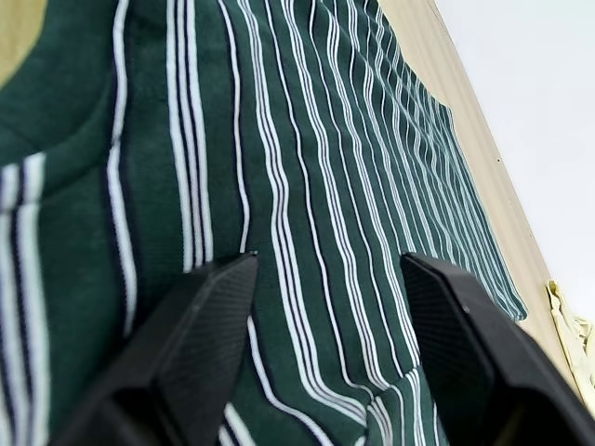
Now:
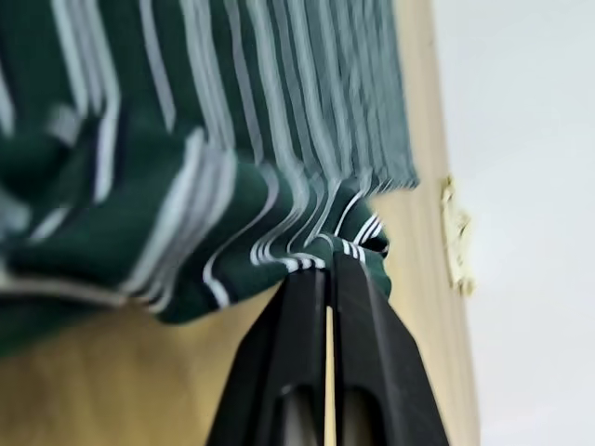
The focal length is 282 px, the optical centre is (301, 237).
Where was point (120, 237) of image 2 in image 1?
out of view
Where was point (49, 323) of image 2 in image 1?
out of view
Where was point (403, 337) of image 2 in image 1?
on the gripper
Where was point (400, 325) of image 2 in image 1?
on the gripper
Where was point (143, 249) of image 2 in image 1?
out of view
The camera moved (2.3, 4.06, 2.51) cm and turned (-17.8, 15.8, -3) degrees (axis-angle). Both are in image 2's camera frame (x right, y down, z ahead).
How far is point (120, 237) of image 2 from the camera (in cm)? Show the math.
In image 1: out of view, so can't triangulate
Estimated depth ≈ 6.8 cm
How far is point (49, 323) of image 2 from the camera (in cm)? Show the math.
In image 1: out of view, so can't triangulate
Estimated depth ≈ 7.0 cm
